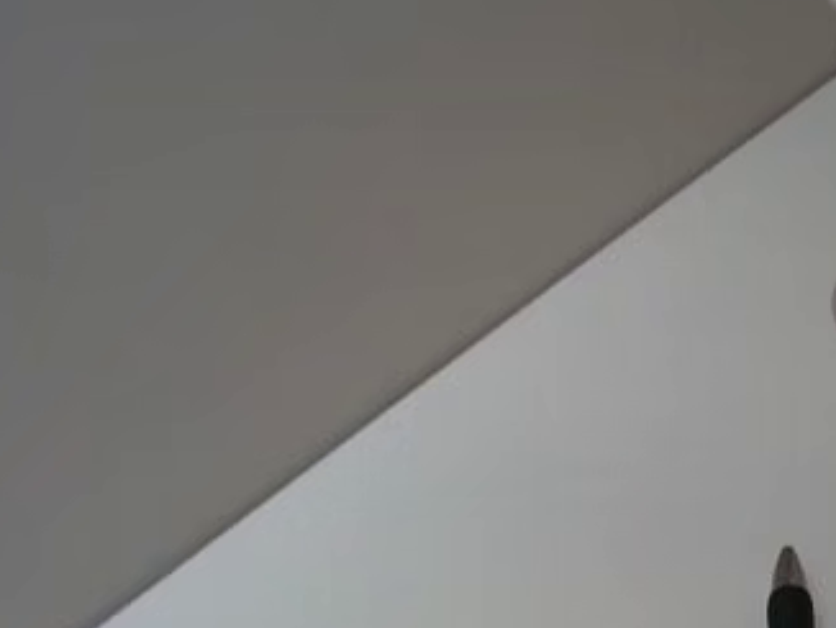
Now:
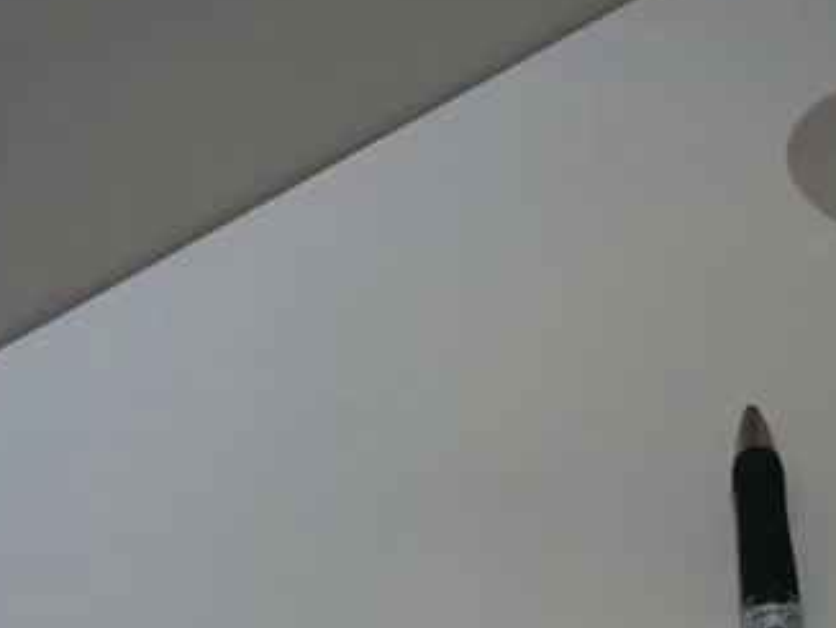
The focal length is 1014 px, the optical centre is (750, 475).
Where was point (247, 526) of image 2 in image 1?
out of view
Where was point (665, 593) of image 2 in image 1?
out of view
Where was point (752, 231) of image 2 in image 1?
[801, 383]
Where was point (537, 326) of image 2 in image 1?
[614, 493]
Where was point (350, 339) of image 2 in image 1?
[457, 523]
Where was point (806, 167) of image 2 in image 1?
out of view
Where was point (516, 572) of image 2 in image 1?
out of view
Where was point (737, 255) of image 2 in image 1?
[788, 406]
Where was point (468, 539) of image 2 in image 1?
out of view
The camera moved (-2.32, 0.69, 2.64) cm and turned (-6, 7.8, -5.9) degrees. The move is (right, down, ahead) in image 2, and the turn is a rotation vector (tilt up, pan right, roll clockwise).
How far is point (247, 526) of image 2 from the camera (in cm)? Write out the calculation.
In image 1: out of view, so can't triangulate
Depth ≈ 21.0 cm
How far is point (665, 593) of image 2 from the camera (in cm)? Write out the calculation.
In image 1: out of view, so can't triangulate
Depth ≈ 20.9 cm
